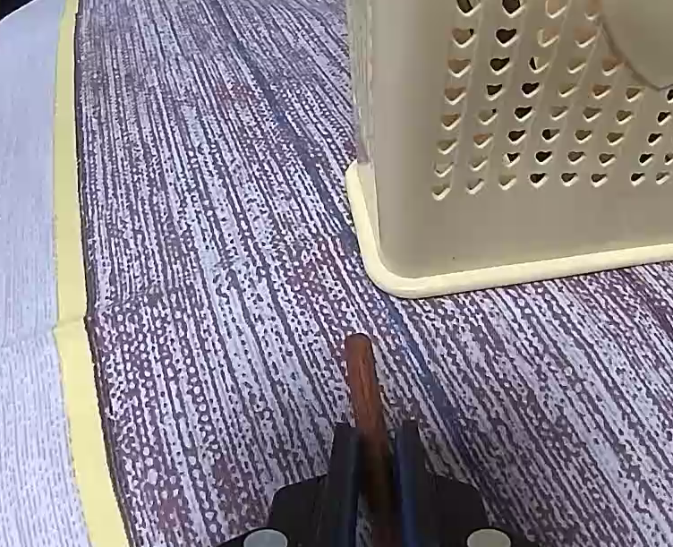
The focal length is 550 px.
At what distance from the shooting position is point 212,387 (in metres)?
0.141

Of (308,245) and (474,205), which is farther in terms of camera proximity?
(308,245)

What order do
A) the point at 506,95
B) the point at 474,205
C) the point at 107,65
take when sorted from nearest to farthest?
the point at 506,95, the point at 474,205, the point at 107,65

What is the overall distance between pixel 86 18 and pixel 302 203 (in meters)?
0.239

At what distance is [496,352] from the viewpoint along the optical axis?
0.143 meters

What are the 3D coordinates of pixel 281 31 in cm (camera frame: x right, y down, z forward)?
(-3.0, -12.5, 26.5)

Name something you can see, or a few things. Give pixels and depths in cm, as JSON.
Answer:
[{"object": "slim brown wooden utensil handle", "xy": [363, 386], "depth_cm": 13.5}]

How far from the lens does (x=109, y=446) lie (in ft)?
0.424

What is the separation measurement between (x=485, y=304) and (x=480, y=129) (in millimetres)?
57

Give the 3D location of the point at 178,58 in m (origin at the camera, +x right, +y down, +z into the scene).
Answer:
(-0.080, -0.108, 0.254)

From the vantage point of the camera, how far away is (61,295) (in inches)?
6.36

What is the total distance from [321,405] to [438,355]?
0.111 feet

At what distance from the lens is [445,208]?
0.133 metres

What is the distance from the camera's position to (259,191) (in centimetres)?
18.6

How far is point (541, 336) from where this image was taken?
14.5 cm

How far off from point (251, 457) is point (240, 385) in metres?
0.020

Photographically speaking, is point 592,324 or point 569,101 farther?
point 592,324

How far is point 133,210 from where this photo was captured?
0.602 feet
